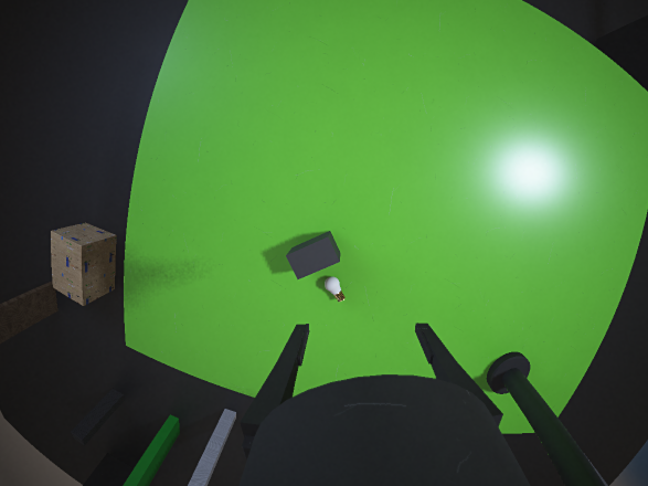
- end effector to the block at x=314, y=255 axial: 22 cm.
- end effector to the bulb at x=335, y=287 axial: 25 cm.
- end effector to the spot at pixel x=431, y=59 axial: 27 cm.
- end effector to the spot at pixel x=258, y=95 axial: 27 cm.
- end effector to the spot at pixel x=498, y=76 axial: 27 cm.
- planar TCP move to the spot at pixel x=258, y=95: 14 cm to the left, 22 cm up.
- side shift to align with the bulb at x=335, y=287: 3 cm to the left.
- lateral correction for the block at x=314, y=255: Left.
